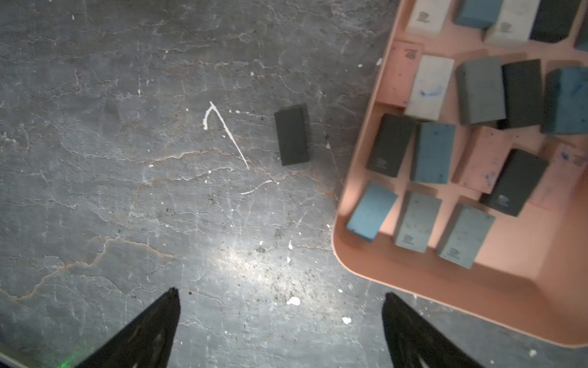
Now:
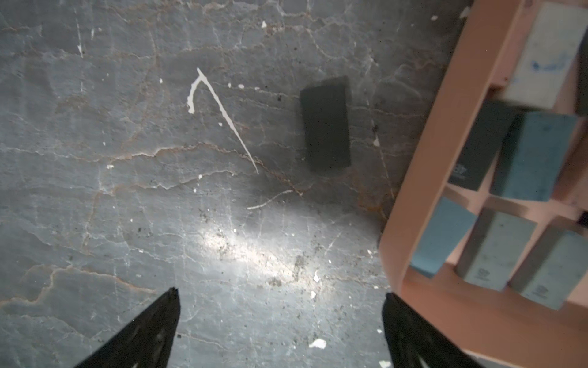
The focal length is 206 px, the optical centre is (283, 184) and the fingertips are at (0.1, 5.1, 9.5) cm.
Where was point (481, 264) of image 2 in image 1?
[405, 231]
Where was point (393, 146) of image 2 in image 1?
[340, 149]
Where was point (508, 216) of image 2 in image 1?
[420, 194]
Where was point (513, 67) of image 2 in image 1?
[409, 94]
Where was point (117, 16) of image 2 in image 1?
[163, 72]
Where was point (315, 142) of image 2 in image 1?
[285, 146]
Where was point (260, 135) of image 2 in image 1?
[249, 143]
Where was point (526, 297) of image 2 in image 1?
[444, 258]
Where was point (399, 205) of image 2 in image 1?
[345, 190]
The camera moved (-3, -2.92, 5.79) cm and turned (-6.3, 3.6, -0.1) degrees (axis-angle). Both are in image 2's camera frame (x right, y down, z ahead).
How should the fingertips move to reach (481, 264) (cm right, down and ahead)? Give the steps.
Same point in image 1: (405, 231)
Lens distortion: small
Without the rotation = (405, 231) rotated by (6.3, -3.6, 0.1) degrees = (386, 207)
Disparity in x = 386 - 481 = -95 px
Pixels from centre = 386 - 283 = 103 px
Depth = (focal length × move right - pixels from centre × move ahead) / disparity = (206 × (-3) - 103 × 5.79) / (-95) = (-618 - 596.37) / (-95) = -1214.37 / (-95) = 12.8 cm
Right of the camera ≈ 12.3 cm
Down from the camera ≈ 4.6 cm
Offset = (right, down, depth) - fingertips = (12.3, 4.6, 12.8) - (0.1, 5.1, 9.5) = (12.2, -0.5, 3.3) cm
If I closed now, would that point be between the fingertips? no
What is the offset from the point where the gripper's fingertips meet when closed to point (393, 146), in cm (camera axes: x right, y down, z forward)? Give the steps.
Same point in image 1: (340, 149)
Lens distortion: small
Without the rotation = (340, 149) rotated by (6.3, -3.6, 0.1) degrees = (328, 126)
Disparity in x = 328 - 393 = -65 px
Pixels from centre = 328 - 283 = 45 px
Depth = (focal length × move right - pixels from centre × move ahead) / disparity = (206 × (-3) - 45 × 5.79) / (-65) = (-618 - 260.55) / (-65) = -878.55 / (-65) = 13.5 cm
Right of the camera ≈ 7.2 cm
Down from the camera ≈ -2.3 cm
Offset = (right, down, depth) - fingertips = (7.2, -2.3, 13.5) - (0.1, 5.1, 9.5) = (7.1, -7.4, 4.0) cm
If I closed now, would that point be between the fingertips? no
